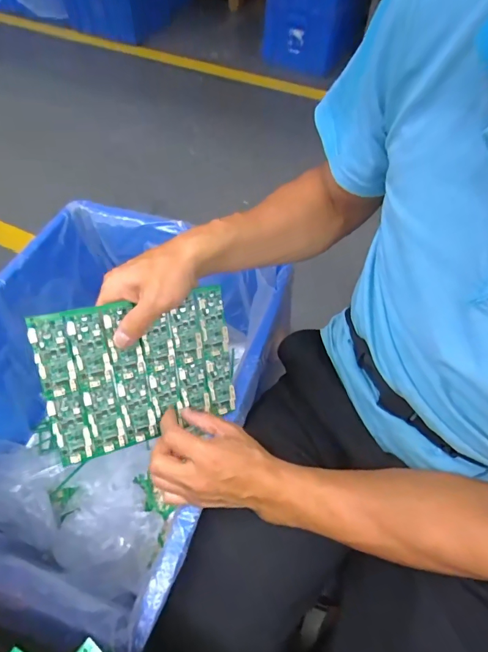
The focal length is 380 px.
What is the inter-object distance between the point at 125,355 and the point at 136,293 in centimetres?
6.6

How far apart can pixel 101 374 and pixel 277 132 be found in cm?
195.5

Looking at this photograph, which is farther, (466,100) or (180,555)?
(180,555)

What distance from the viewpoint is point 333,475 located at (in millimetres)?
378

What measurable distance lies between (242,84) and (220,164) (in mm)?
417

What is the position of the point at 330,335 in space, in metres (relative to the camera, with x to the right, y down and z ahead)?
(0.113, 0.012, 0.502)

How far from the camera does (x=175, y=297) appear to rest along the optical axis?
36.3 centimetres

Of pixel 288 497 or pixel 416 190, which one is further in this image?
pixel 288 497

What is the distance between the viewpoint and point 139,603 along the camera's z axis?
14.44 inches

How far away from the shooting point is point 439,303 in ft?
0.974

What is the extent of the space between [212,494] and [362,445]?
7.10 inches

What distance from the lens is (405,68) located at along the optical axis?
25.8cm

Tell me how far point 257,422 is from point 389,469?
157 mm

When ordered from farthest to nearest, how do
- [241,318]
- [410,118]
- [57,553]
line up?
[241,318] > [57,553] > [410,118]

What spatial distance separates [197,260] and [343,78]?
20.7 cm

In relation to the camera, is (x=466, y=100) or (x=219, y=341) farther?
(x=219, y=341)

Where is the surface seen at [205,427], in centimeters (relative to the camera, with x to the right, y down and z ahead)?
(-4.0, 10.5, 39.8)

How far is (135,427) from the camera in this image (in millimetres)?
404

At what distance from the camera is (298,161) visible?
2062 mm

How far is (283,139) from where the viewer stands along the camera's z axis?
2.002 metres

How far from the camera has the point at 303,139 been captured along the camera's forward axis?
2.031m

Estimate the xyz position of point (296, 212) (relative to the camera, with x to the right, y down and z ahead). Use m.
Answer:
(0.058, -0.124, 0.421)

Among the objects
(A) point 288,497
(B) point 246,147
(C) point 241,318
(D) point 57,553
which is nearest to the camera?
(A) point 288,497
